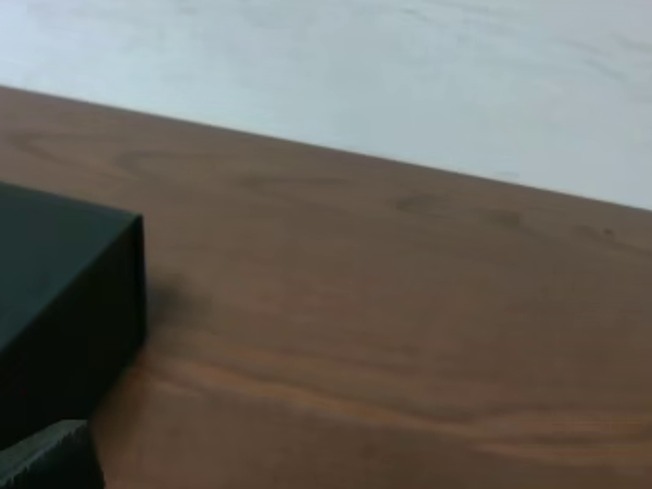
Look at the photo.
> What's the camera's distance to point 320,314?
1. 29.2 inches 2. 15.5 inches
2
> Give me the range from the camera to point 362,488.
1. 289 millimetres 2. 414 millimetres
1
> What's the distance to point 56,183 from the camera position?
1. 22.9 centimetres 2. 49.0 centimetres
2
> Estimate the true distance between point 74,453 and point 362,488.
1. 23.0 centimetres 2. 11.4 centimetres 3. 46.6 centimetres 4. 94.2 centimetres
1
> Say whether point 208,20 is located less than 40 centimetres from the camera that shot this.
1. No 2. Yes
1
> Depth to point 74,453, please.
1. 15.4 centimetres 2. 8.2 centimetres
2
